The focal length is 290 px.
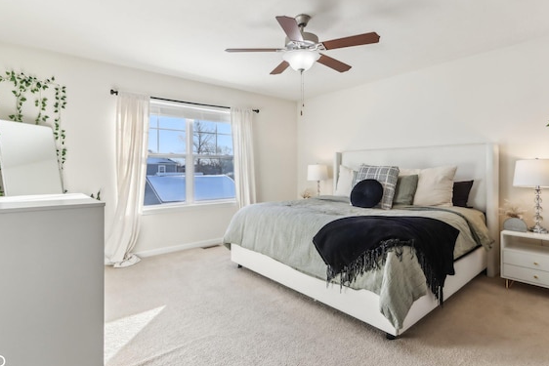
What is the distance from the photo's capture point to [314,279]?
2362 mm

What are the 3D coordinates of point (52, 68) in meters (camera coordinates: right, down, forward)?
(-2.42, -1.24, 3.15)

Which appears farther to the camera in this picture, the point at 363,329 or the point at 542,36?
the point at 542,36

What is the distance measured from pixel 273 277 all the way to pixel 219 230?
1918mm

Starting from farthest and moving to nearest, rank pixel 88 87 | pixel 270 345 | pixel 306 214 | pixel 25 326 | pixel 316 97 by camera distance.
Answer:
1. pixel 316 97
2. pixel 88 87
3. pixel 306 214
4. pixel 270 345
5. pixel 25 326

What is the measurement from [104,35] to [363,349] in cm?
340

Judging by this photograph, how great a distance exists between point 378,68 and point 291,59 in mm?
1861

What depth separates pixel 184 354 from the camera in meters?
1.82

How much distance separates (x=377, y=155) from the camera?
4.15 m

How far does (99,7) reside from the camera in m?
2.26

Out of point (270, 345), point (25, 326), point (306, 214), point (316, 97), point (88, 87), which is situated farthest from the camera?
point (316, 97)

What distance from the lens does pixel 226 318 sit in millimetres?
2230

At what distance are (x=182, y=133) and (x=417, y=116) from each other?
3.24 metres

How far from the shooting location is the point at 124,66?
3.59 m

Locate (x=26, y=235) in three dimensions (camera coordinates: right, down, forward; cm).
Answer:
(-92, 20, 110)

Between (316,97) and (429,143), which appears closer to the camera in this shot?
(429,143)

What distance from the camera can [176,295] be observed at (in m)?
2.65

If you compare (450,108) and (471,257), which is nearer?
(471,257)

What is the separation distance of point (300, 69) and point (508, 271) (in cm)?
266

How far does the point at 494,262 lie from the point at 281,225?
231 cm

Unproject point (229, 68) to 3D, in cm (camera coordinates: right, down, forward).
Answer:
(-57, -144, 362)

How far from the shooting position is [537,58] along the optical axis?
2.83 meters

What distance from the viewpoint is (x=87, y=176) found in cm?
339
